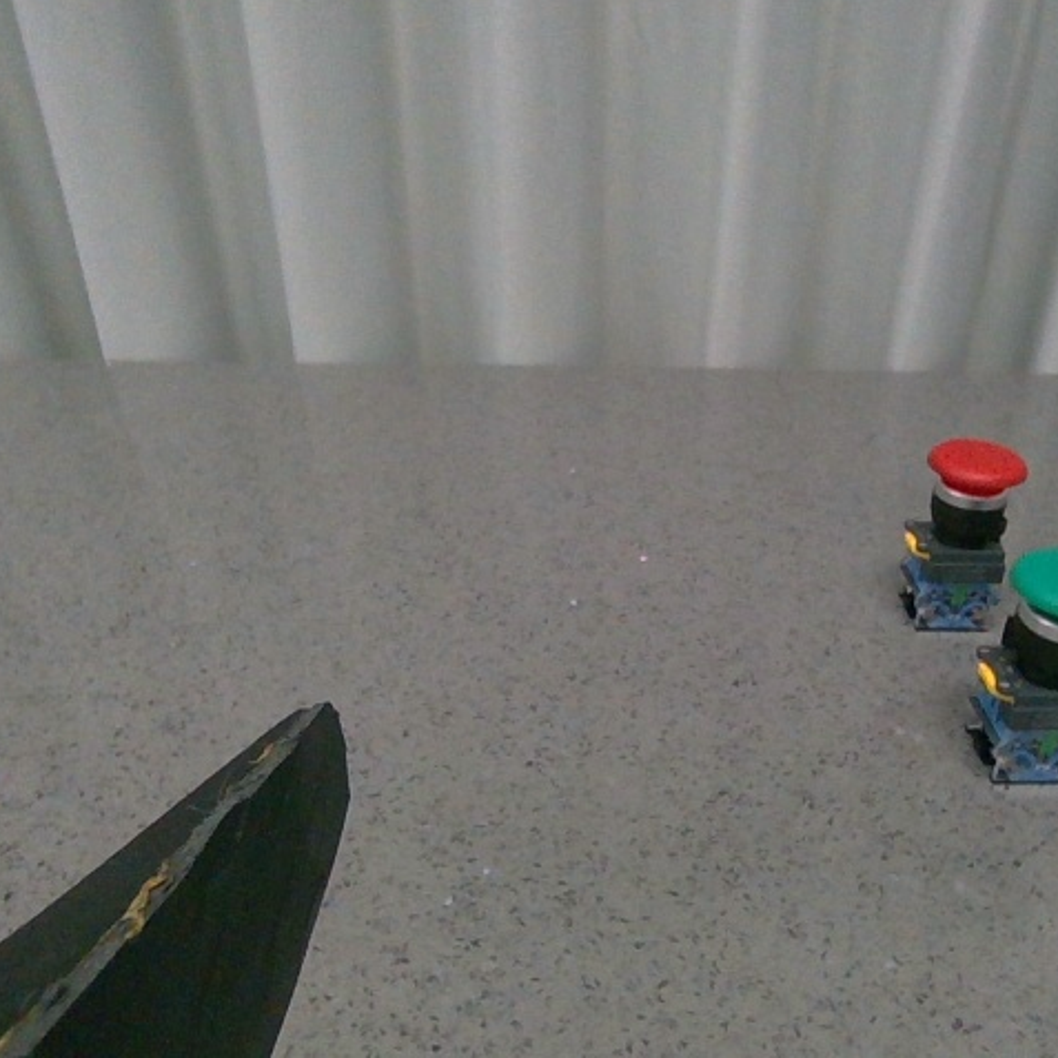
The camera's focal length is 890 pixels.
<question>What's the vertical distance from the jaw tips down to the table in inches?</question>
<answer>The drop is 5.9 in.</answer>
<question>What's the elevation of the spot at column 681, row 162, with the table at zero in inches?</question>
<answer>It's 5.9 in up.</answer>
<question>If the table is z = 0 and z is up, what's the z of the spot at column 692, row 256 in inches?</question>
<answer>It's 3.3 in up.</answer>
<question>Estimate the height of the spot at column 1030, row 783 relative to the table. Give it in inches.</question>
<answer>It's 0.0 in up.</answer>
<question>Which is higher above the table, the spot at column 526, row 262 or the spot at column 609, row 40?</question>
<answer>The spot at column 609, row 40 is higher.</answer>
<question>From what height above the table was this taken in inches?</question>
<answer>It's 8.6 in up.</answer>
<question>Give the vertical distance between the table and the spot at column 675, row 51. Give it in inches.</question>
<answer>It's 8.6 in up.</answer>
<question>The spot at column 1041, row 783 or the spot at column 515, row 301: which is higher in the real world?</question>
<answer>The spot at column 515, row 301 is higher.</answer>
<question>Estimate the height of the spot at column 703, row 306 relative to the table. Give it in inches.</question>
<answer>Its height is 1.9 in.</answer>
